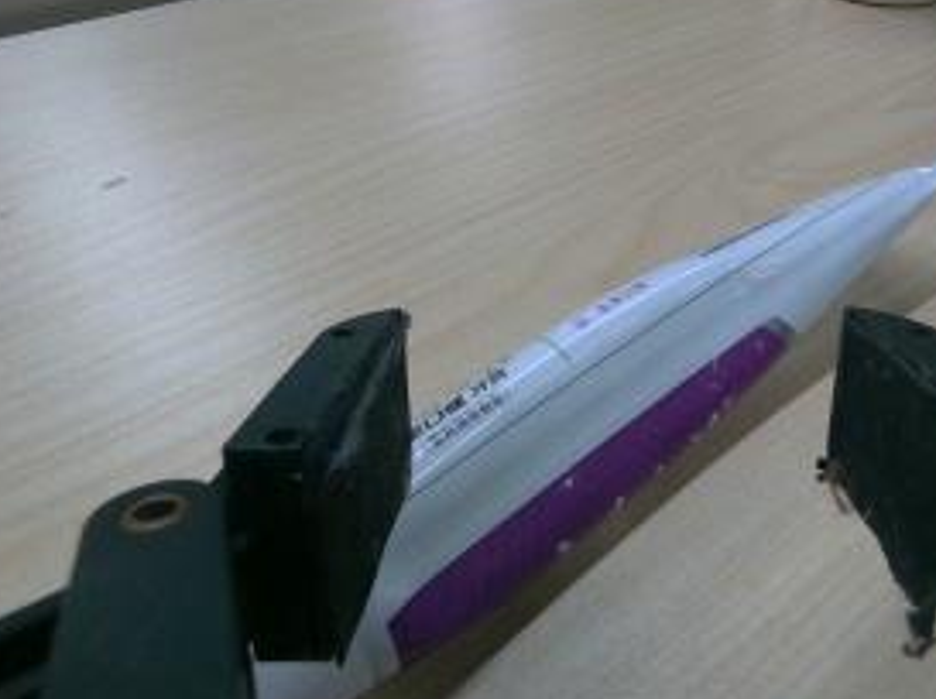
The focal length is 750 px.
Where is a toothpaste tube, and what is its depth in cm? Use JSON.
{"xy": [553, 433], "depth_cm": 13.4}
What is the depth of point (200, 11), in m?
0.39
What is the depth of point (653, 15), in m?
0.38
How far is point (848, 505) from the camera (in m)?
0.15
